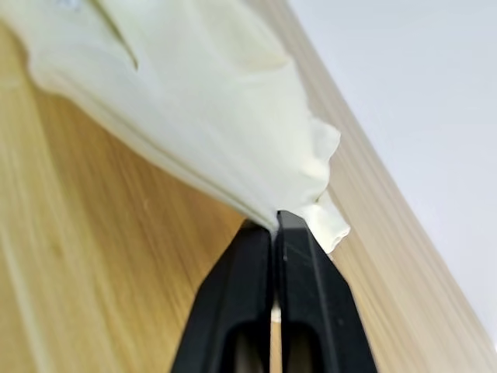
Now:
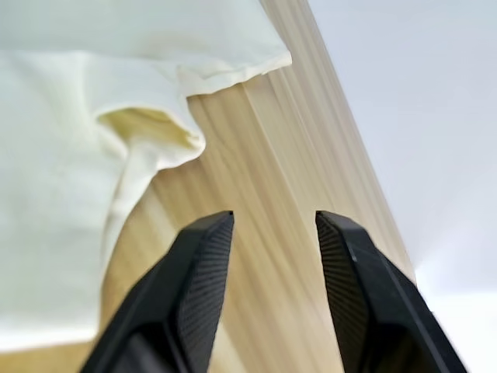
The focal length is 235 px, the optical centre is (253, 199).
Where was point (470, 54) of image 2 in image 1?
out of view
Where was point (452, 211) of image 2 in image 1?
out of view
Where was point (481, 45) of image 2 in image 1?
out of view
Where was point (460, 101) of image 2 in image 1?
out of view
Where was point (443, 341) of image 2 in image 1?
on the gripper
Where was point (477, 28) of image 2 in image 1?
out of view
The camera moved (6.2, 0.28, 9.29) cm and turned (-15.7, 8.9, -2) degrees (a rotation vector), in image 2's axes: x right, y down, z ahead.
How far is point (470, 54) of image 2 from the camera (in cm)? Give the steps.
Same point in image 1: out of view, so can't triangulate
Depth by eye ≈ 41.3 cm
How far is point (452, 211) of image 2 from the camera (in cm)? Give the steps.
Same point in image 1: out of view, so can't triangulate
Depth by eye ≈ 52.3 cm
